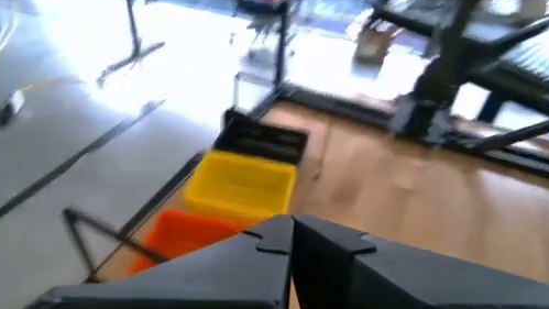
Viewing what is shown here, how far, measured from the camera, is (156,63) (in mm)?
3044

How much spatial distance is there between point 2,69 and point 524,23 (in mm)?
3376

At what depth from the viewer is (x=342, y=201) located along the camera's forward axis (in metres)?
0.695

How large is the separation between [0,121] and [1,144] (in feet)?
0.878

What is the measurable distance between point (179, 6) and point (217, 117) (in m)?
2.035

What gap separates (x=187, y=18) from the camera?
3.875 metres

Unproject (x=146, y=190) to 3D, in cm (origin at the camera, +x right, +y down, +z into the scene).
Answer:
(-66.3, 18.8, 181.1)

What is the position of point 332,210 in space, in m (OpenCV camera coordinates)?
(0.109, 0.106, 0.674)

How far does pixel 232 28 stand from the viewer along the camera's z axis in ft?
12.405

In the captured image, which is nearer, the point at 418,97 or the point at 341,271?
the point at 341,271

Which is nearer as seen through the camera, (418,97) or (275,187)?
(275,187)

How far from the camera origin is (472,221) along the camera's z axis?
674 mm

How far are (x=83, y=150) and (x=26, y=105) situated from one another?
748mm

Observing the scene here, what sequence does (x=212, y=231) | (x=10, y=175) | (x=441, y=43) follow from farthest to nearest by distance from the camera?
(x=10, y=175) > (x=441, y=43) > (x=212, y=231)

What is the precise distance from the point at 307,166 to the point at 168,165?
144.3 centimetres

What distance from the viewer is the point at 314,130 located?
0.888 meters

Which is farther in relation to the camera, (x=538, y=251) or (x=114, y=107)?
(x=114, y=107)

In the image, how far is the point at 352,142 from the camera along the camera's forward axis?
855 millimetres

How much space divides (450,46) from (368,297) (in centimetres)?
80.4

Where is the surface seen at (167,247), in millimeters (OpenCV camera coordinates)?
(-153, 134, 498)

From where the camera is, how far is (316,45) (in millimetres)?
3164

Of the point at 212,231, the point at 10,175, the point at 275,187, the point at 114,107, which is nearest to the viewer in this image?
the point at 212,231

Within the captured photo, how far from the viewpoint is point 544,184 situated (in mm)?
772
